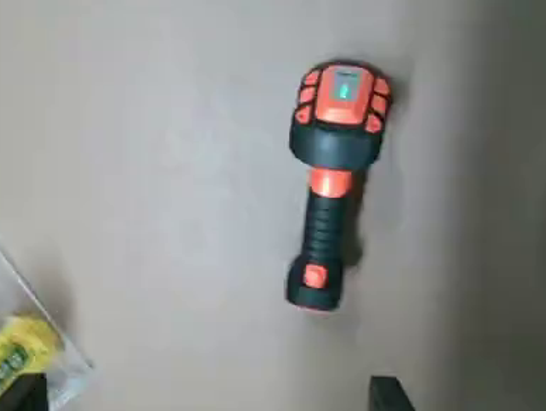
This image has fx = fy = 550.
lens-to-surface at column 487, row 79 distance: 45 centimeters
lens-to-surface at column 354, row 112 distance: 40 centimeters
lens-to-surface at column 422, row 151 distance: 47 centimeters
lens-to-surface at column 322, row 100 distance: 40 centimeters
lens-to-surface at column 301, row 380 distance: 56 centimeters
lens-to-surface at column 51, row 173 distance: 53 centimeters
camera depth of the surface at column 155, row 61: 48 centimeters
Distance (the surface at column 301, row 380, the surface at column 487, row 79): 33 centimeters
